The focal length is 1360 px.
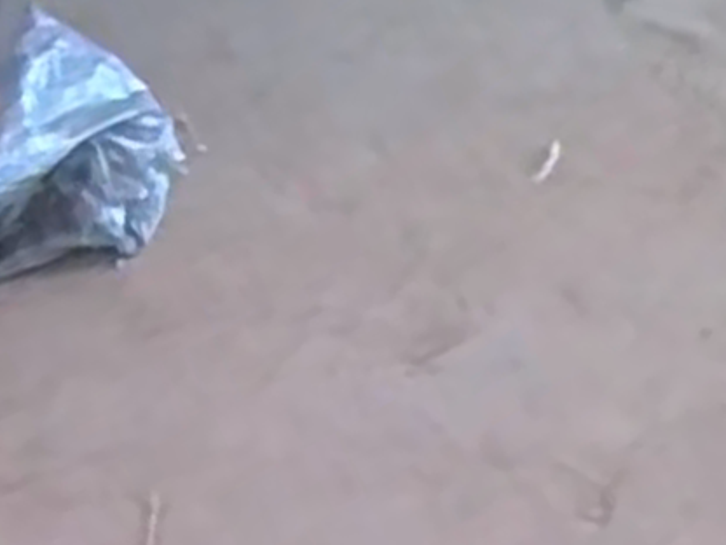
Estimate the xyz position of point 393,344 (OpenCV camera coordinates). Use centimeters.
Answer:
(3.0, 7.4, 138.7)

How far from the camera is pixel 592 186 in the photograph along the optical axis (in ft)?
5.286

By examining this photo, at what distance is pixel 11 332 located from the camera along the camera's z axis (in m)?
1.350

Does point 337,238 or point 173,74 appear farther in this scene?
point 173,74

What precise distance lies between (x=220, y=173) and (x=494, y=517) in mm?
521

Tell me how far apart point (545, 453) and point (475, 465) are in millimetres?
66

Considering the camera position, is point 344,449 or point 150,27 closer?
point 344,449

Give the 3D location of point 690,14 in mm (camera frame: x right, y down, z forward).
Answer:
(423, -332, 1883)

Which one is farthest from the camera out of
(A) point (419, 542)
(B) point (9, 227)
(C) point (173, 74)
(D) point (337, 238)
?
(C) point (173, 74)

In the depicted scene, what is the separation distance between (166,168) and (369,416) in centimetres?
38.3

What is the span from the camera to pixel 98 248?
4.630 ft

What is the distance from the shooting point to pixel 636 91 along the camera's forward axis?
1.738 meters

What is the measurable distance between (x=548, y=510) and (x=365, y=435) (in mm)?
187

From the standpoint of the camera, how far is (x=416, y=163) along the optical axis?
1.609 m

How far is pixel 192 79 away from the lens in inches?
64.98

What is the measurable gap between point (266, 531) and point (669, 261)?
56.7cm

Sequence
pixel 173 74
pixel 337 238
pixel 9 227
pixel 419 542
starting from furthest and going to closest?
pixel 173 74
pixel 337 238
pixel 9 227
pixel 419 542

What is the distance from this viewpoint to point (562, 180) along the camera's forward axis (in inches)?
63.38

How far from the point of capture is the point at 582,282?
4.892 ft

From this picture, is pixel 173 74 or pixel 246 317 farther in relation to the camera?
pixel 173 74

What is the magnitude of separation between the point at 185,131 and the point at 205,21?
220 millimetres

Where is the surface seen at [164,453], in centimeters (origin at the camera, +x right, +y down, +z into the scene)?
(-18.5, 16.8, 125.4)

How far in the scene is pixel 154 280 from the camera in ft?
4.643
